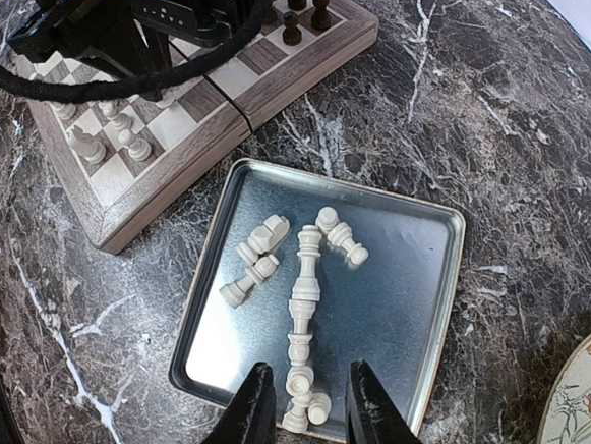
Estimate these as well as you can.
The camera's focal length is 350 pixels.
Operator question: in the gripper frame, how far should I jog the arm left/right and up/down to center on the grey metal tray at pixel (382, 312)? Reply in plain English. The in-plane displacement from the gripper axis to the grey metal tray at pixel (382, 312) amounts to 48 mm to the right and 73 mm down.
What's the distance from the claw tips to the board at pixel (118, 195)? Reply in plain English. approx 196 mm
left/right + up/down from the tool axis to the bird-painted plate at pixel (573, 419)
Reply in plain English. Shift 198 mm to the right and 135 mm down.
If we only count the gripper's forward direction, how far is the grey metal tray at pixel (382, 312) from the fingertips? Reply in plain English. Roughly 103 mm.
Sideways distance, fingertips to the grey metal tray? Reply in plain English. My estimate is 48 mm to the right.
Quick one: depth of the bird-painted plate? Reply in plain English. 173 mm from the camera.
